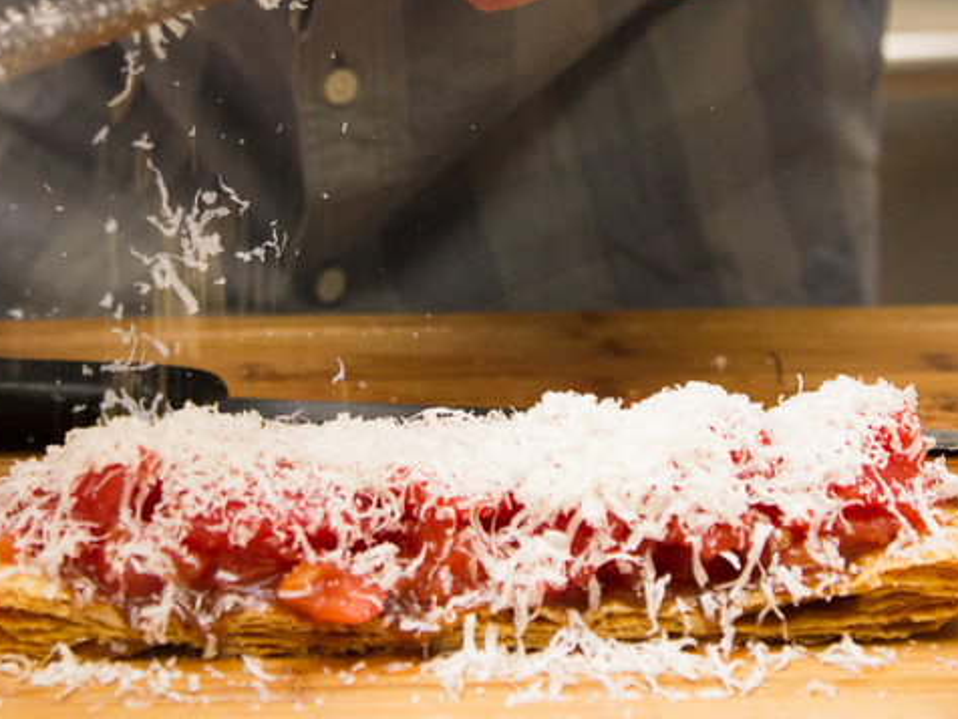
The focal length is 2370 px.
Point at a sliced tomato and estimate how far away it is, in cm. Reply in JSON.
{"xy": [329, 595], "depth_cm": 54.3}
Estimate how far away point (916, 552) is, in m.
0.55
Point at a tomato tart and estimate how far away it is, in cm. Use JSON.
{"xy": [486, 530], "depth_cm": 55.6}
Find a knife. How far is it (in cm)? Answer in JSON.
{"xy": [37, 403], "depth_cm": 61.2}
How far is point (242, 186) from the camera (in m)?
0.56
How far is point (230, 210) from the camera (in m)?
0.56
